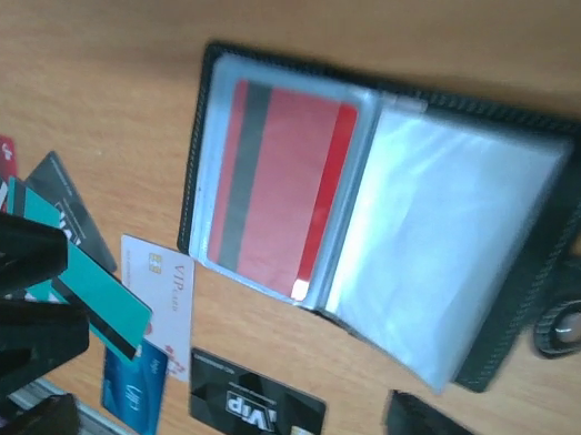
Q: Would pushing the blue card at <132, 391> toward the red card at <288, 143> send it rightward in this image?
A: yes
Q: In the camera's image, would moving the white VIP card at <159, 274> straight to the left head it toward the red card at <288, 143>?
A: no
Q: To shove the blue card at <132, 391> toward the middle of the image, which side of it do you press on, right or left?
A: left
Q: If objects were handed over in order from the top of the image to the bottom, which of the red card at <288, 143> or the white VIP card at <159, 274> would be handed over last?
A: the white VIP card
